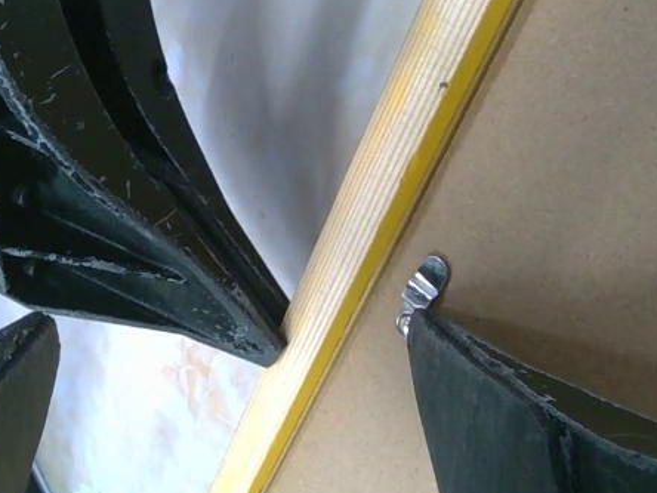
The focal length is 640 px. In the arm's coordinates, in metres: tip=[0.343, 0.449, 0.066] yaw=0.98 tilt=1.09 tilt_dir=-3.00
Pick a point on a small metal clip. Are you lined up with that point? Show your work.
Small metal clip: at (426, 283)
Going straight down, the gripper lands at: (363, 294)
Gap right in the image ~ 0.027 m
Gap up in the image ~ 0.008 m
Image right, in the arm's axes = (cos(yaw), sin(yaw)) = (cos(0.98), sin(0.98)) = (0.557, 0.830)
Image up, in the arm's axes = (-sin(yaw), cos(yaw)) = (-0.830, 0.557)
Move = gap right * image right + gap up * image up = 0.027 * (0.557, 0.830) + 0.008 * (-0.830, 0.557) = (0.008, 0.027) m
Target = tip + move = (0.343, 0.449) + (0.008, 0.027) = (0.351, 0.476) m
Length of the move = sqrt(0.008**2 + 0.027**2) = 0.028 m
Lined up (within 0.02 m)? 0.028 >= 0.02, so no
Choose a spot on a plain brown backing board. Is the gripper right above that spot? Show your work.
Plain brown backing board: at (648, 209)
Going straight down, the gripper lands at: (363, 294)
Gap right in the image ~ 0.070 m
Gap up in the image ~ 0.030 m
Image right, in the arm's axes = (cos(yaw), sin(yaw)) = (cos(0.98), sin(0.98)) = (0.557, 0.830)
Image up, in the arm's axes = (-sin(yaw), cos(yaw)) = (-0.830, 0.557)
Move = gap right * image right + gap up * image up = 0.070 * (0.557, 0.830) + 0.030 * (-0.830, 0.557) = (0.014, 0.075) m
Target = tip + move = (0.343, 0.449) + (0.014, 0.075) = (0.357, 0.524) m
Length of the move = sqrt(0.014**2 + 0.075**2) = 0.076 m
Lined up (within 0.02 m)? 0.076 >= 0.02, so no
